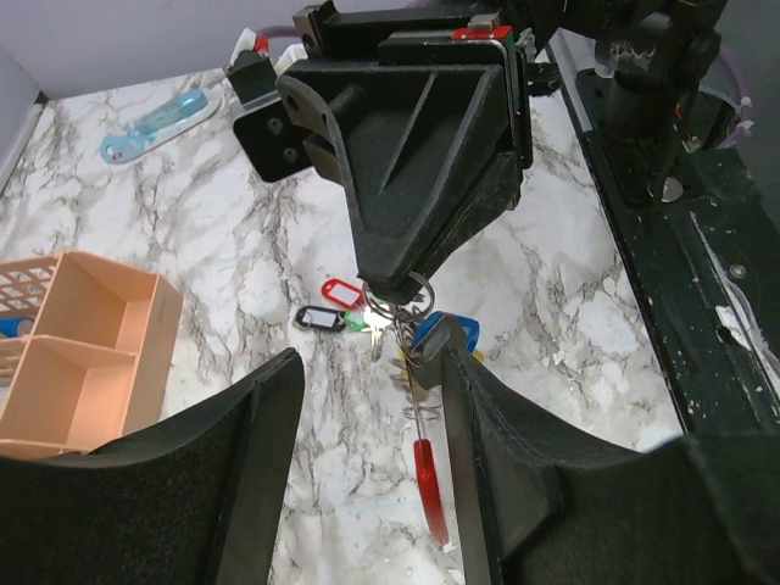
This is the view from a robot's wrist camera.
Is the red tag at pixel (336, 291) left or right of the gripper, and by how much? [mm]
The TCP must translate sideways to align with the red tag at pixel (336, 291), by 44 mm left.

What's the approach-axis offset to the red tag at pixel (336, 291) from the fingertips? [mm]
Along where the gripper points, the separation between its tips and the red tag at pixel (336, 291) is 208 mm.

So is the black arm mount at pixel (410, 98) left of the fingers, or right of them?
With respect to the fingers, the black arm mount at pixel (410, 98) is located on the right.

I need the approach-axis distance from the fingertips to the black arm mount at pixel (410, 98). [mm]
The approach-axis offset between the TCP and the black arm mount at pixel (410, 98) is 86 mm.

